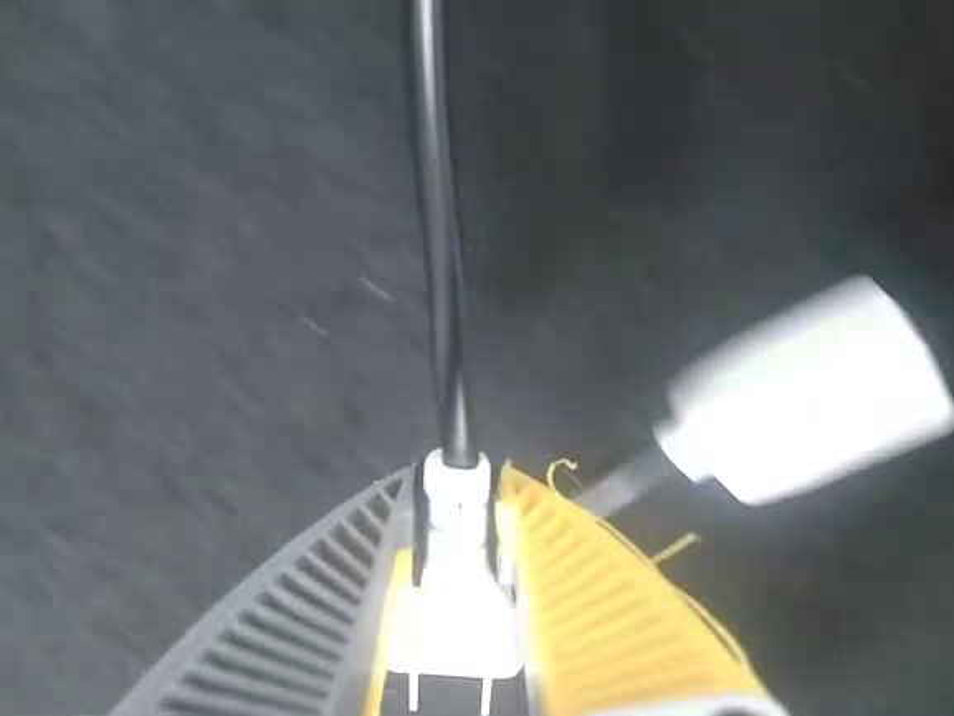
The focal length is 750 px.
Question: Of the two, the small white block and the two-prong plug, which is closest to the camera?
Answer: The two-prong plug is the nearer one.

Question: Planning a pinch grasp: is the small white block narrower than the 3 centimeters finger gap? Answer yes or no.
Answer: No.

